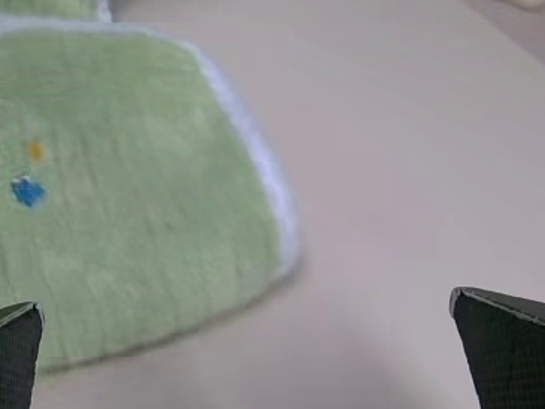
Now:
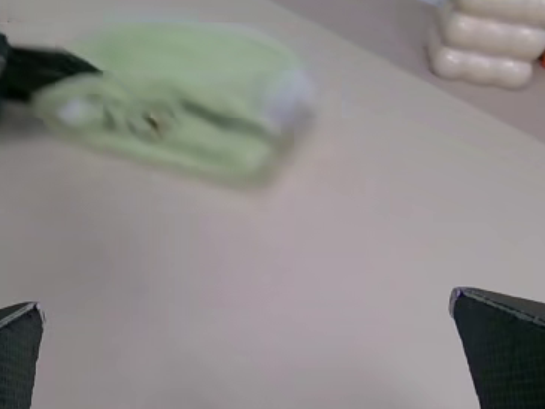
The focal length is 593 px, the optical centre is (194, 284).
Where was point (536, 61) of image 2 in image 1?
out of view
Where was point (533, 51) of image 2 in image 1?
out of view
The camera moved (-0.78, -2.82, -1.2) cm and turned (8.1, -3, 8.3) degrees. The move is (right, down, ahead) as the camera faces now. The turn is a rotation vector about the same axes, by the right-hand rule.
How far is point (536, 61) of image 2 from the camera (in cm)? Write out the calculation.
Match in image 1: out of view, so can't triangulate
Estimated depth ≈ 57.5 cm
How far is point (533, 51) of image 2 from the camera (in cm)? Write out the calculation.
Match in image 1: out of view, so can't triangulate
Estimated depth ≈ 51.3 cm
